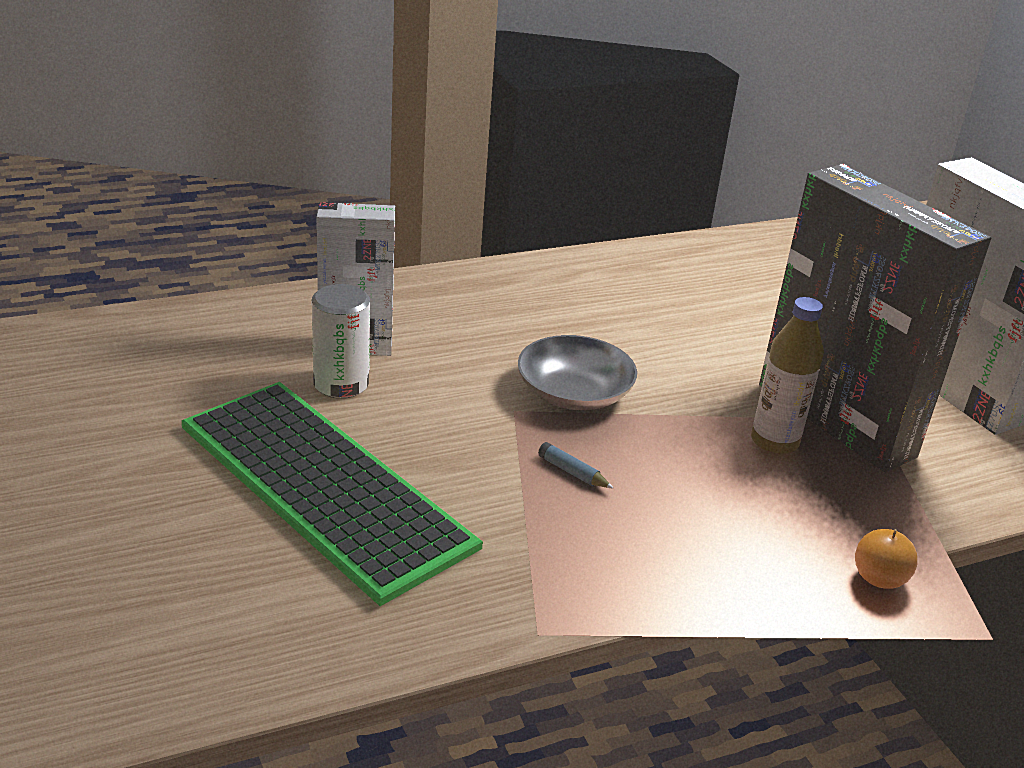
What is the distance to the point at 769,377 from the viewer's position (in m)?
1.342

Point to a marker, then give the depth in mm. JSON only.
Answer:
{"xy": [572, 465], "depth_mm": 1304}

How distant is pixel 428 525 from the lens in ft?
3.941

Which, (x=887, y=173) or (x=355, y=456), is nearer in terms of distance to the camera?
(x=355, y=456)

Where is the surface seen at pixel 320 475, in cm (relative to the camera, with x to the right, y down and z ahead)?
(-20.2, 9.7, 125.5)

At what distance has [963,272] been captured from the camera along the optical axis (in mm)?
1234

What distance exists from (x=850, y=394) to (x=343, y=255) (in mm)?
613

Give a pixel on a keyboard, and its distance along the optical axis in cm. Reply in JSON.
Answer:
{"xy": [333, 491], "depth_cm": 123.4}

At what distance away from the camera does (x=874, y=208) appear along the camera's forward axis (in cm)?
127.3

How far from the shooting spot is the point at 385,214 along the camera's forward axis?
1392mm

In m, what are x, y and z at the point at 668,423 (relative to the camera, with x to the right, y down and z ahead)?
(0.186, 0.047, 1.411)

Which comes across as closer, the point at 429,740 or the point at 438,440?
the point at 438,440

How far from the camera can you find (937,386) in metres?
1.329

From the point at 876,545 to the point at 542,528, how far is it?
1.097 feet

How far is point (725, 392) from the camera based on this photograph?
4.845 feet

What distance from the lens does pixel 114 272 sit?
3.489 m

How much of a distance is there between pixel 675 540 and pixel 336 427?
1.297 ft

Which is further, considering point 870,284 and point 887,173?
point 887,173

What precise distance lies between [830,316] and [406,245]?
1.621m
